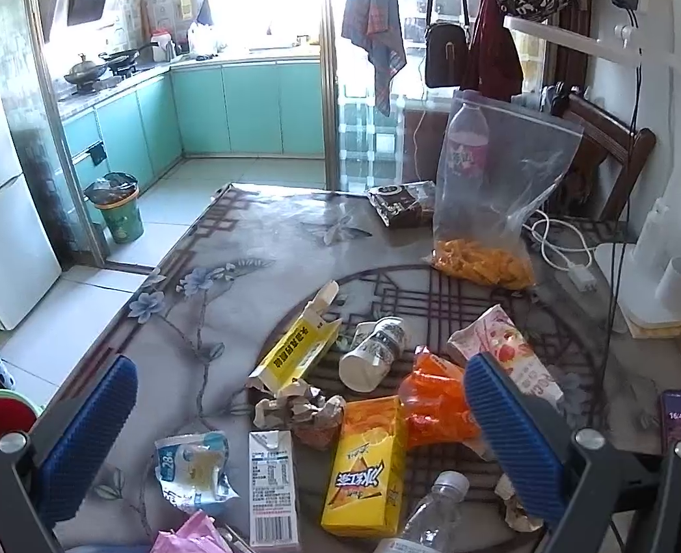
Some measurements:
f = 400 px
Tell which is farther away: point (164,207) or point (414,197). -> point (164,207)
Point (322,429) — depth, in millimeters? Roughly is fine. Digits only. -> 360
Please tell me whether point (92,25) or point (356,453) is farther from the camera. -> point (92,25)
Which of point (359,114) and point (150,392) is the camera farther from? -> point (359,114)
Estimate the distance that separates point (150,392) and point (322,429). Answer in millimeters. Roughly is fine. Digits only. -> 215
